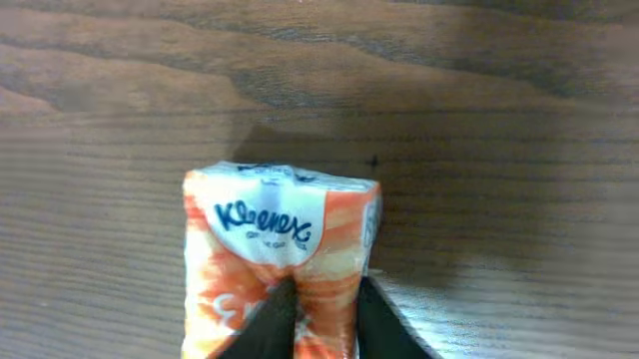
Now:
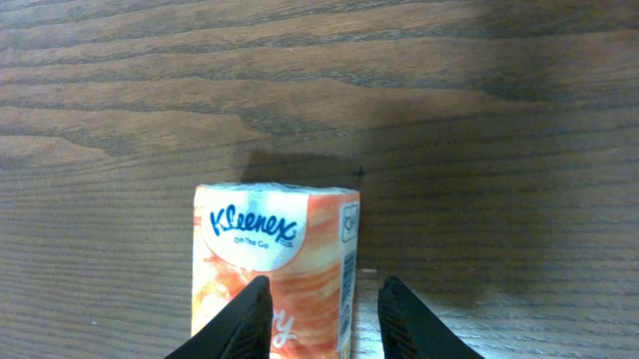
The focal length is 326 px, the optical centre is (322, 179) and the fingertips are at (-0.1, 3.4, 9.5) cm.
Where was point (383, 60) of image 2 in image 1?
[415, 29]
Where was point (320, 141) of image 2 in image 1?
[329, 120]
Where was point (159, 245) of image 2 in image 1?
[122, 223]
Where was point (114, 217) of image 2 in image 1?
[65, 186]
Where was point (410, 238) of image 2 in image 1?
[422, 241]
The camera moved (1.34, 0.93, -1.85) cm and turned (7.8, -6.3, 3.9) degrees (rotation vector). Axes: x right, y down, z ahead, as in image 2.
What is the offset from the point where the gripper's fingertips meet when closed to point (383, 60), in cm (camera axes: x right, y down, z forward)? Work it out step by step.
Match in image 1: (415, 29)
Lens distortion: small
Without the rotation = (415, 29) rotated by (-7.8, 6.3, -3.9) degrees = (440, 69)
Disparity in x = 440 - 383 = 57 px
Pixels from centre = 440 - 322 = 118 px
Depth = (focal length * move right - pixels from centre * move ahead) / disparity = (326 * 1.34 - 118 * (-1.85)) / 57 = (436.84 - (-218.3)) / 57 = 655.14 / 57 = 11.5 cm
Right of the camera = (x - centre x) * depth / focal length = (383 - 322) * 11.5 / 326 = 2.2 cm
Down from the camera = (y - centre y) * depth / focal length = (60 - 179) * 11.5 / 326 = -4.2 cm
From the fingertips = (right, down, depth) - fingertips = (2.2, -4.2, 11.5) - (-0.1, 3.4, 9.5) = (2.3, -7.6, 2.0) cm
Between the fingers? no
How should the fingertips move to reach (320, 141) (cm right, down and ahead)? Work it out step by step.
Match in image 1: (329, 120)
Lens distortion: small
Without the rotation = (329, 120) rotated by (-7.8, 6.3, -3.9) degrees = (362, 163)
Disparity in x = 362 - 320 = 42 px
Pixels from centre = 362 - 322 = 40 px
Depth = (focal length * move right - pixels from centre * move ahead) / disparity = (326 * 1.34 - 40 * (-1.85)) / 42 = (436.84 - (-74)) / 42 = 510.84 / 42 = 12.2 cm
Right of the camera = (x - centre x) * depth / focal length = (320 - 322) * 12.2 / 326 = -0.1 cm
Down from the camera = (y - centre y) * depth / focal length = (141 - 179) * 12.2 / 326 = -1.4 cm
From the fingertips = (right, down, depth) - fingertips = (-0.1, -1.4, 12.2) - (-0.1, 3.4, 9.5) = (0.0, -4.8, 2.7) cm
Between the fingers? no
